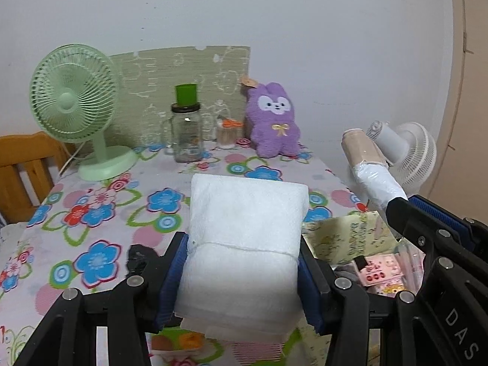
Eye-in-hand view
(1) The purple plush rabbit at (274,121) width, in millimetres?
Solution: 116 millimetres
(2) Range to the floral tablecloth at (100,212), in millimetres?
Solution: 383 millimetres
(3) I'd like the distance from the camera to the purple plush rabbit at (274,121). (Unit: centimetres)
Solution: 57.1 centimetres
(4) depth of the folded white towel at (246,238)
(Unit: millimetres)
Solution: 97 millimetres
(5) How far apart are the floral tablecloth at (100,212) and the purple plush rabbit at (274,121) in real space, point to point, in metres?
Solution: 0.456 metres
